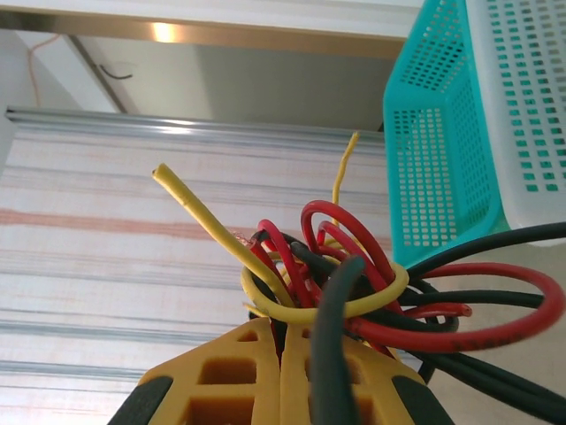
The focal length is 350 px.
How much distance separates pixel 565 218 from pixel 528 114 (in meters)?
0.10

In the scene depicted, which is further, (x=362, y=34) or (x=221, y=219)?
(x=221, y=219)

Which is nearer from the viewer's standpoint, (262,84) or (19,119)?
(19,119)

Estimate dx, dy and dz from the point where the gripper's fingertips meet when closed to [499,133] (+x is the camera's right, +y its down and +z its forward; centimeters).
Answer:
(19.0, -10.1, 20.8)

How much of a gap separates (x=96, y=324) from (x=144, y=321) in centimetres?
9.6

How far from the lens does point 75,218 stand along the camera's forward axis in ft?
2.52

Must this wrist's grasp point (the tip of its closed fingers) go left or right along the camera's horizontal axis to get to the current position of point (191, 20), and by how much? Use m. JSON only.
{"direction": "left", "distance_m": 0.164}

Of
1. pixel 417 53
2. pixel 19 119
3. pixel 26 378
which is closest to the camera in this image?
pixel 417 53

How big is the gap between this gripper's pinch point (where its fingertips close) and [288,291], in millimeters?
12

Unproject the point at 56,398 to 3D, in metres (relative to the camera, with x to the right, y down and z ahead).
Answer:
(-0.431, 0.361, 0.662)

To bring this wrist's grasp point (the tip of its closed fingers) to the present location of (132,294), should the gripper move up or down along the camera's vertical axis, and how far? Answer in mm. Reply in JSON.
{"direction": "down", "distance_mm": 142}

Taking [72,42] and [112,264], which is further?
[72,42]

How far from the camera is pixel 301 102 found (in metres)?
3.23

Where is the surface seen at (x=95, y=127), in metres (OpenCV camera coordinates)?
(-0.445, -0.200, 0.833)

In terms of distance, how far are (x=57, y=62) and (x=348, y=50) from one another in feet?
9.62

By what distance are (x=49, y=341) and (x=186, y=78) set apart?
9.110 feet

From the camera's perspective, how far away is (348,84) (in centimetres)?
301.4

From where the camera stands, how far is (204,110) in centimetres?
342.7

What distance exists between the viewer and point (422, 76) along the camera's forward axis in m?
0.59

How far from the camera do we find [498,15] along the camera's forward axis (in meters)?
0.34

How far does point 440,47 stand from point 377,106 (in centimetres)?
289.5

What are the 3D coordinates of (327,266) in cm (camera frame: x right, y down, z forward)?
(1.3, 1.5, 9.5)

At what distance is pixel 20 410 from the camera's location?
2.145 ft

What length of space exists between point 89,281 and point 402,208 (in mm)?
642

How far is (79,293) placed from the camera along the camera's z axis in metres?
0.72

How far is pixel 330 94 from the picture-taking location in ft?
10.24

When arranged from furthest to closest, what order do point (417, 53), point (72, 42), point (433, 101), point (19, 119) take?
point (72, 42) > point (19, 119) > point (433, 101) > point (417, 53)
